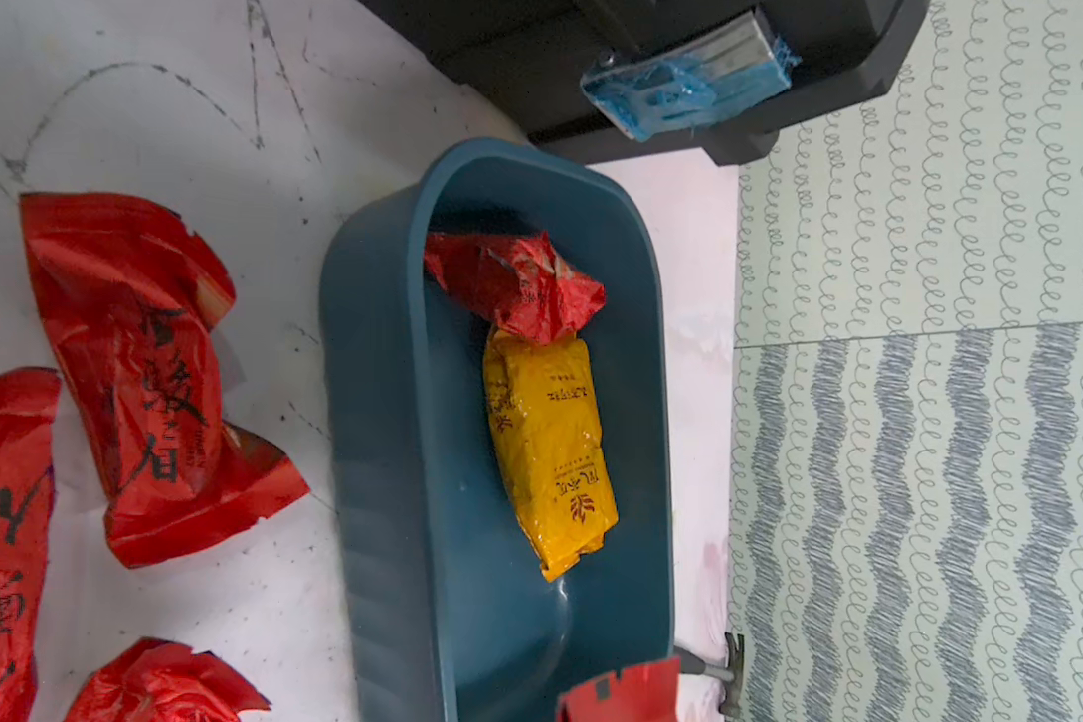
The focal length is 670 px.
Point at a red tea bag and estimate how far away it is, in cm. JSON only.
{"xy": [511, 280], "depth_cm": 26.0}
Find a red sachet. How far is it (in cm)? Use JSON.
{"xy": [133, 288], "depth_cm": 16.9}
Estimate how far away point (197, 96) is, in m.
0.211
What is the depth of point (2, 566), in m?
0.150
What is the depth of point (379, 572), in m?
0.233
